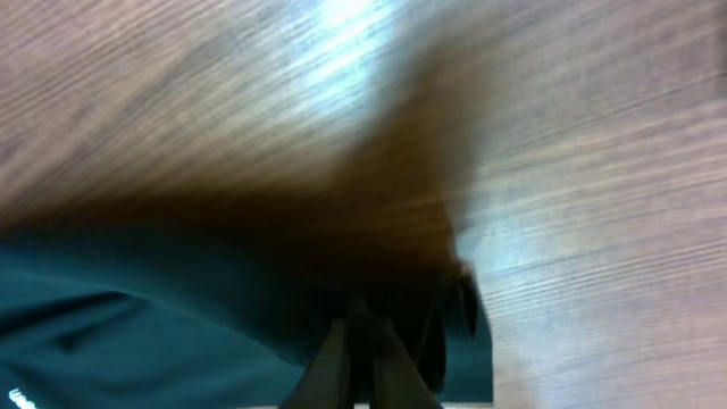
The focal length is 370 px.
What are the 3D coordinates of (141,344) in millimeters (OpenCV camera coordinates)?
(-170, 111, 285)

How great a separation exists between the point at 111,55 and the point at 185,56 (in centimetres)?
4.4

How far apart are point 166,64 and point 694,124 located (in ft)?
0.901

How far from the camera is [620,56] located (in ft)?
0.559

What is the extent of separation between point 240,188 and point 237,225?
29 mm

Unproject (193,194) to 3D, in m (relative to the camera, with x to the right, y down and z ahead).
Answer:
(-0.108, -0.005, 0.238)

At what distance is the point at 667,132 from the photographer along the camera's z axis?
18.3 cm

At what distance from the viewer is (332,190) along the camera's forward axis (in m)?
0.223

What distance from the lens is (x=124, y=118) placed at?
21.9 cm

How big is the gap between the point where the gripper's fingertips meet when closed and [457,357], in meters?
0.182

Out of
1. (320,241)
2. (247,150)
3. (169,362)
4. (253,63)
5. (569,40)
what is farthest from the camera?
(169,362)

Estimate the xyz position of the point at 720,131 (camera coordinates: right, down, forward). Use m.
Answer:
(0.177, -0.035, 0.180)

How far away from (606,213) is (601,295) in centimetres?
6.1

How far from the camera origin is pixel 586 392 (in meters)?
0.273

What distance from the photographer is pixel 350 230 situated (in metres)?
0.234

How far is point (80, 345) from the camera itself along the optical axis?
286 mm

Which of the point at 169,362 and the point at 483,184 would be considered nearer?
the point at 483,184

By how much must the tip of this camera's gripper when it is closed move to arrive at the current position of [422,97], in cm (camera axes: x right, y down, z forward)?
(3.2, -9.0, 9.6)

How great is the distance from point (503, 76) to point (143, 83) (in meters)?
0.196

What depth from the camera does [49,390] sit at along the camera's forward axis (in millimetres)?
319

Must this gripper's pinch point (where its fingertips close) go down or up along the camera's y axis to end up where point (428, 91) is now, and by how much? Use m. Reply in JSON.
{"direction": "up", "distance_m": 0.092}

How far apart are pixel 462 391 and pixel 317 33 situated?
258mm

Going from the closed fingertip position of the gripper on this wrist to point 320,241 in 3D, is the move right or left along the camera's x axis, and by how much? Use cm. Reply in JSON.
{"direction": "left", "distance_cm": 2.6}

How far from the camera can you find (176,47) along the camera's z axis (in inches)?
7.71

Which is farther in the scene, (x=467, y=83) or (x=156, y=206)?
(x=156, y=206)

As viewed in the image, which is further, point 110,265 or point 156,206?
point 156,206

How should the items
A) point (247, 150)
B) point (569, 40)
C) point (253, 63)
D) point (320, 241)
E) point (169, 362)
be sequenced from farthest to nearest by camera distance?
point (169, 362) → point (320, 241) → point (247, 150) → point (253, 63) → point (569, 40)
